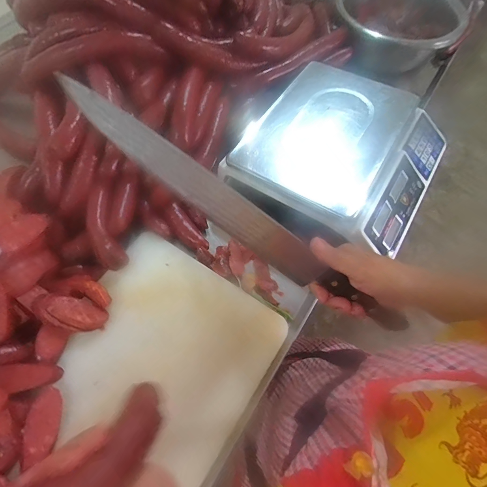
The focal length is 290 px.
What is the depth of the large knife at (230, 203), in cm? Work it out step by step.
Edges: (56, 78), (396, 331)
Actual size across the view ~ 41.3 cm
Size in pixels = sqrt((396 - 56)**2 + (331 - 78)**2) = 424 px
Depth = focal length * actual size / size in pixels = 290 * 41.3 / 424 = 28.2 cm
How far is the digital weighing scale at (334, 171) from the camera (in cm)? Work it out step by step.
Edges: (221, 160), (441, 158)
Actual size across the view ~ 41.5 cm
Size in pixels = sqrt((441 - 221)**2 + (160 - 158)**2) = 220 px
Depth = focal length * actual size / size in pixels = 290 * 41.5 / 220 = 54.7 cm
